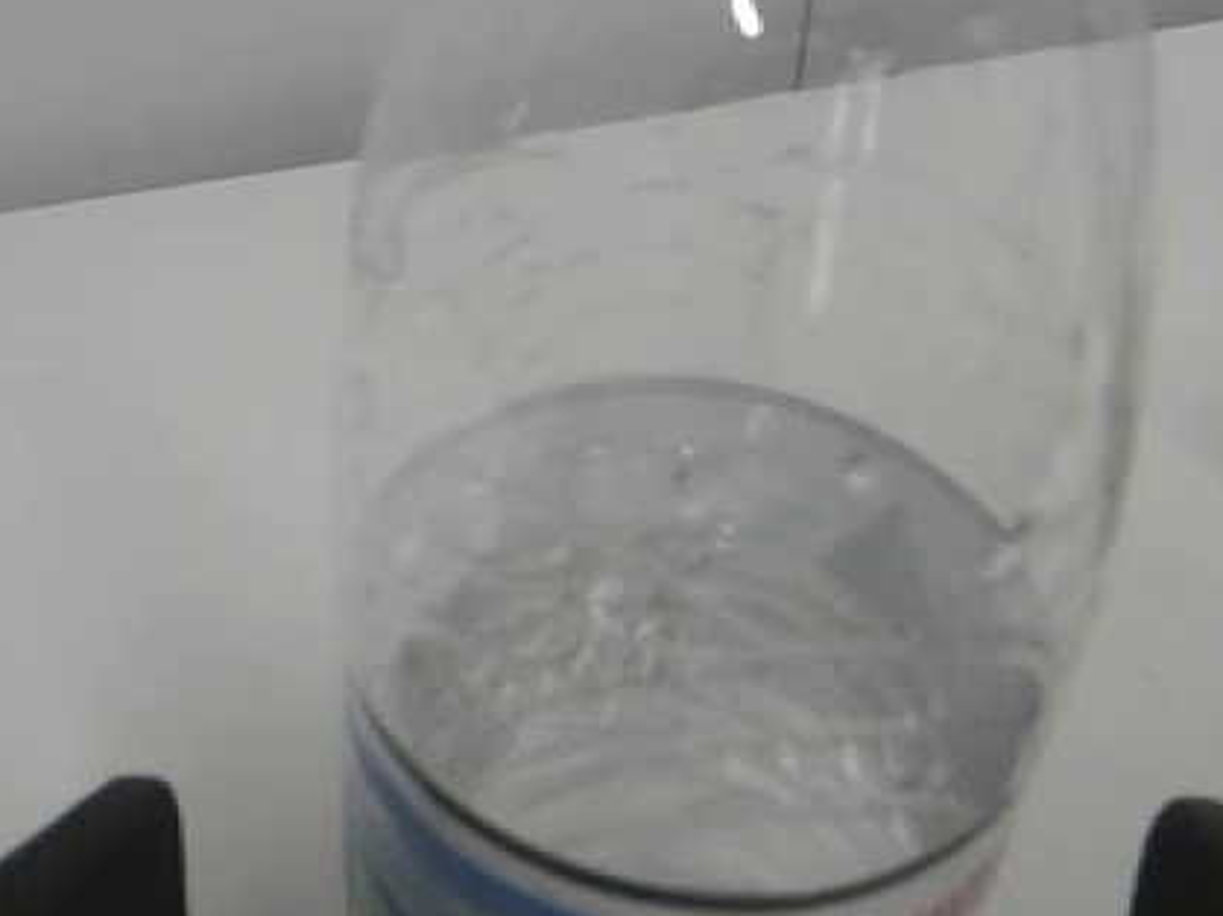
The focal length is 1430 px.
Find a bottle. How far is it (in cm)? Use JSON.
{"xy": [753, 185], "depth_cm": 47.8}
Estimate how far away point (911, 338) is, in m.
0.404
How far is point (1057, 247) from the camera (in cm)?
45.5
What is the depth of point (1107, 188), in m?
0.495
